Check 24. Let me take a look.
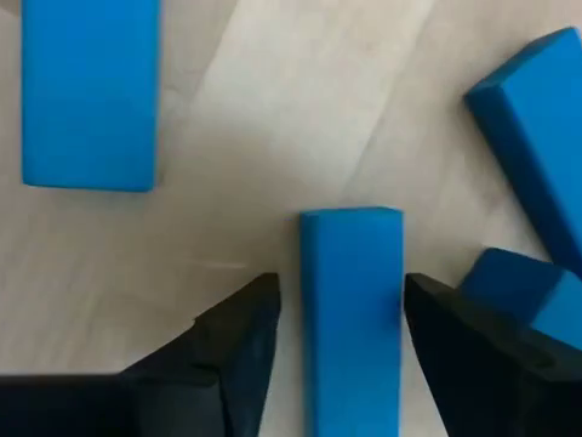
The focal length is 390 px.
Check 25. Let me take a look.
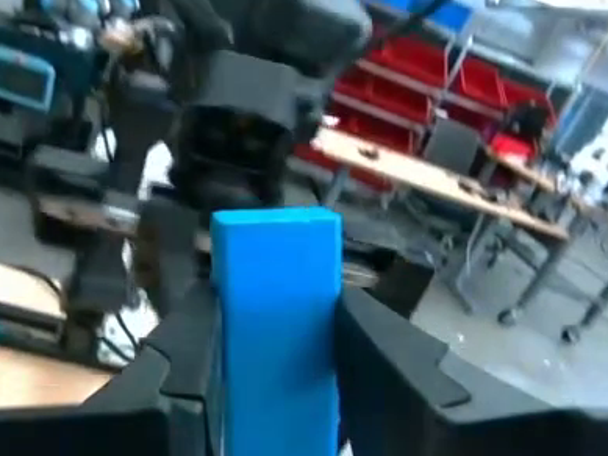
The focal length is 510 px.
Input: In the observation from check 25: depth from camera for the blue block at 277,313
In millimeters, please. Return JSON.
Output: {"result_mm": 97}
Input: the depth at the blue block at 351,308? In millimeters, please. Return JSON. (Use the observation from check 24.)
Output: {"result_mm": 94}
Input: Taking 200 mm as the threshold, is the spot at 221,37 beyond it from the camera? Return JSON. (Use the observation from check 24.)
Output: {"result": false}
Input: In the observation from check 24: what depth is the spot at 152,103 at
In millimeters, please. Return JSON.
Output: {"result_mm": 77}
